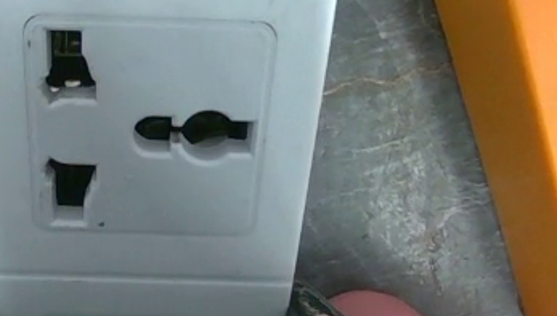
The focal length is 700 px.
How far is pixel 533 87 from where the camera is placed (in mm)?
121

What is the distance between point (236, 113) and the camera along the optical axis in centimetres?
9.7

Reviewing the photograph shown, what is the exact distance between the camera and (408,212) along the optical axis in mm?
158

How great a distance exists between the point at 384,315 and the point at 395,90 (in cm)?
4.6

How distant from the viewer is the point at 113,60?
0.092 metres

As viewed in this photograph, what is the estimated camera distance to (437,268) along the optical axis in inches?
6.42

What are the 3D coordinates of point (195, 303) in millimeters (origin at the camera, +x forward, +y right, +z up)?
(109, -14, -23)

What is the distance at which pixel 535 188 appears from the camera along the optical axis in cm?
13.5

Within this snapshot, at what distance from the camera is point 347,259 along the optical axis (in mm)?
159

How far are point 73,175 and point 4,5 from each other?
27 millimetres

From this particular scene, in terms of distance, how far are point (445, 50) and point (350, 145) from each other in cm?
2.6

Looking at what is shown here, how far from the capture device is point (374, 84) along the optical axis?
0.484 feet

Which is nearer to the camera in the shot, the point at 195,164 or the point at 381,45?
the point at 195,164

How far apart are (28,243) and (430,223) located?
0.092 m

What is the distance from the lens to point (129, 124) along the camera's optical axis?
0.096m

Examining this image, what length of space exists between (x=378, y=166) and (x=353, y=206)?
0.033 feet

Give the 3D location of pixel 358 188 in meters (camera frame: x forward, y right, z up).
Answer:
(0.154, 0.016, -0.007)

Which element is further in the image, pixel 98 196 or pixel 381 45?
pixel 381 45

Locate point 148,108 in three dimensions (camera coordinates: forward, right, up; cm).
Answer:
(9.5, -1.8, 0.7)

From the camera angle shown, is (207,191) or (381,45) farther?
(381,45)

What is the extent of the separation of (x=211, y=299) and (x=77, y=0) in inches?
1.98
